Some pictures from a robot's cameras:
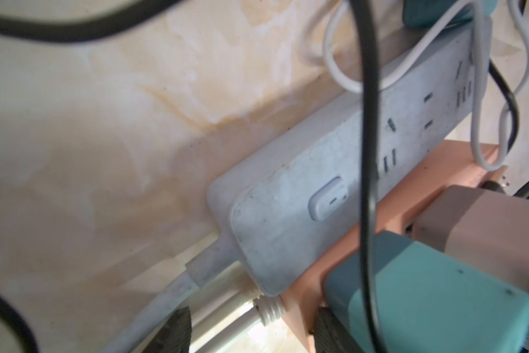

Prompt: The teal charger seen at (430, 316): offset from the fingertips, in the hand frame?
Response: right 55mm / up 28mm / back 17mm

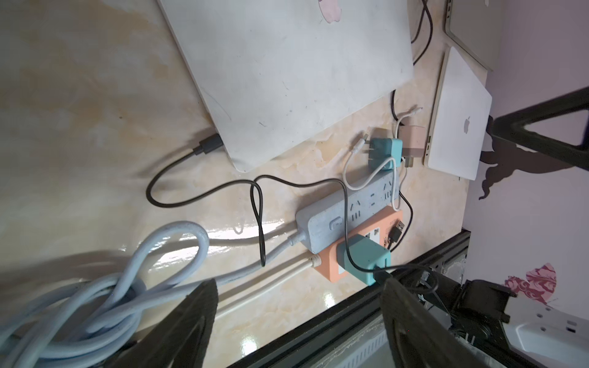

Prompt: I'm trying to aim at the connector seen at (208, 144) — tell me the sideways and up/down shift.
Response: left 69mm / up 37mm

